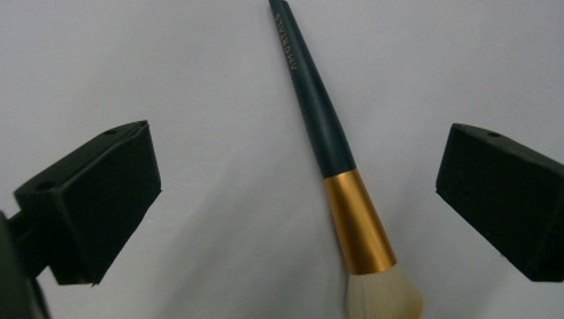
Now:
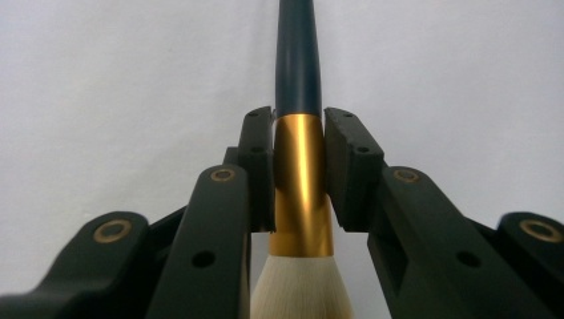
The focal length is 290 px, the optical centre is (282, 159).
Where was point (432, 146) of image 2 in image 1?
hidden
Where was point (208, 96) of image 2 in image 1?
[255, 120]
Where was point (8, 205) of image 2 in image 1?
hidden
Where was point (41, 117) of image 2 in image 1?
hidden
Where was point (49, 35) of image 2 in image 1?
[121, 62]
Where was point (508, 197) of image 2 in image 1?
hidden
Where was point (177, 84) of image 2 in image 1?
[228, 108]
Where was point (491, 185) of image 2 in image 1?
hidden
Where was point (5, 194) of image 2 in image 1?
hidden
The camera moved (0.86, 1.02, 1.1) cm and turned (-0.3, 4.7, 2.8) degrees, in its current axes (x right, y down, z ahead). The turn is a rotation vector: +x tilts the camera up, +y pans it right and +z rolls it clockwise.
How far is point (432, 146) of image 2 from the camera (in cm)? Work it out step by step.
Same point in image 1: hidden, so can't triangulate
Depth by eye ≈ 14.5 cm
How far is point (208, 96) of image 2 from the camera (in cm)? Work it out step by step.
Same point in image 1: (255, 120)
Lens distortion: small
With the camera's turn undone = (255, 120) rotated by (0.3, -4.7, -2.8) degrees = (229, 120)
Shift in y = 120 - 96 = 24 px
Pixels from centre = 120 - 159 = -39 px
Depth = (focal length * move down - pixels from centre * move ahead) / shift = (290 * 1.02 - (-39) * 1.1) / 24 = (295.8 - (-42.9)) / 24 = 338.7 / 24 = 14.1 cm
